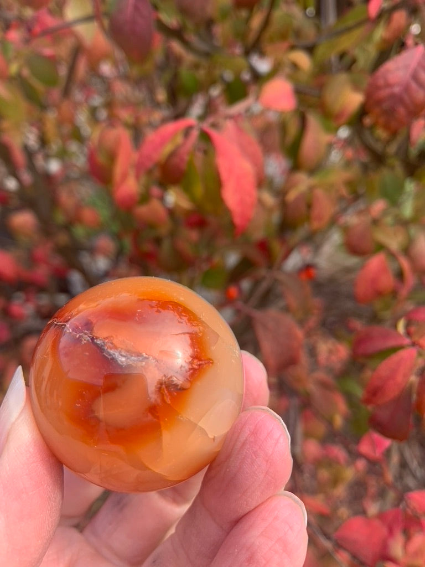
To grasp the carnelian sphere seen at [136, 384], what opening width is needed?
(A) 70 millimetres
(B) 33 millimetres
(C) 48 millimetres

C

